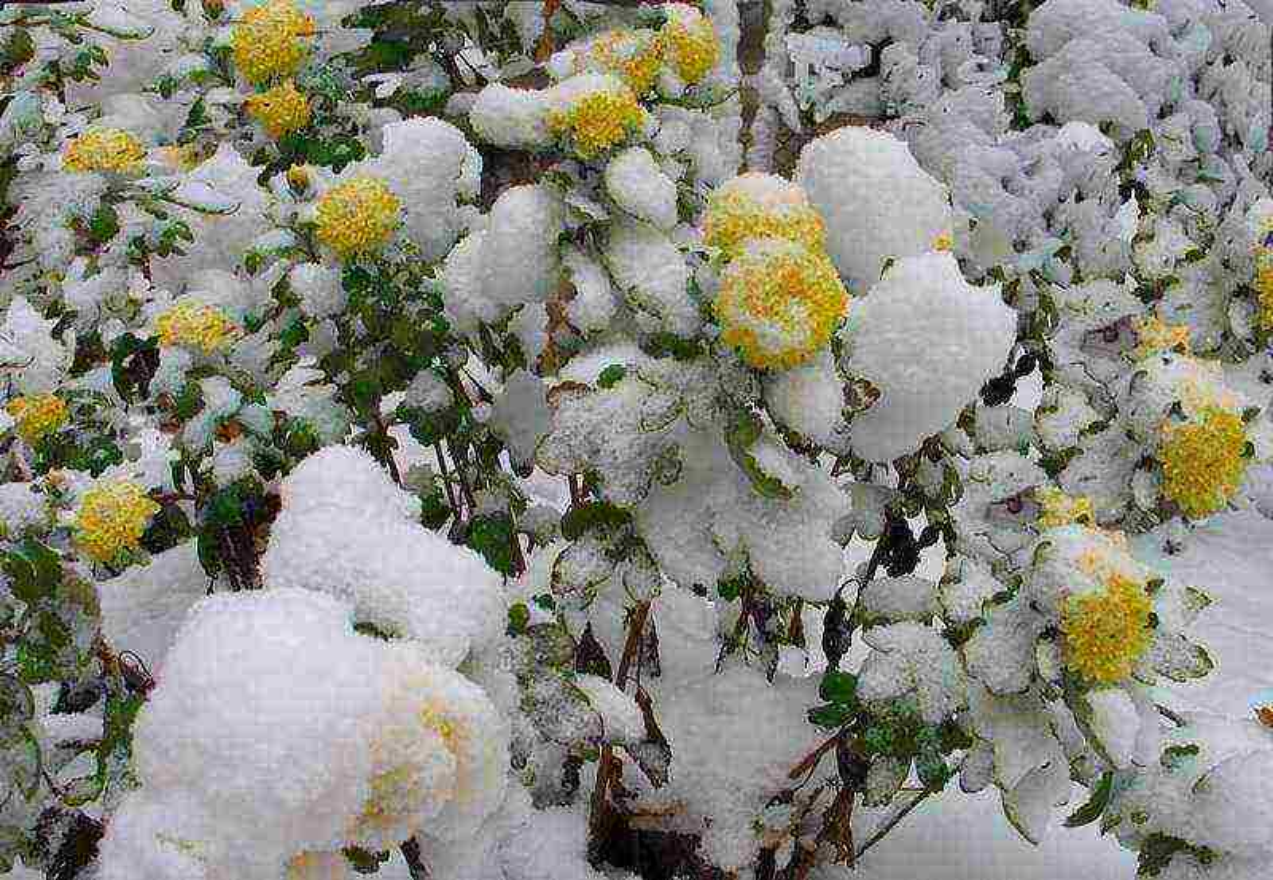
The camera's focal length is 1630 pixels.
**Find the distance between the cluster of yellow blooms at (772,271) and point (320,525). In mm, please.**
~236 millimetres

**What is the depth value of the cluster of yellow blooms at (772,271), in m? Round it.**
~0.75 metres

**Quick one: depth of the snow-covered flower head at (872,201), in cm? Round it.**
~85 centimetres

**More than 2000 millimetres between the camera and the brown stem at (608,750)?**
no

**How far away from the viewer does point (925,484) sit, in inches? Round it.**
~38 inches

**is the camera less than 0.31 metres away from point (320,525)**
no

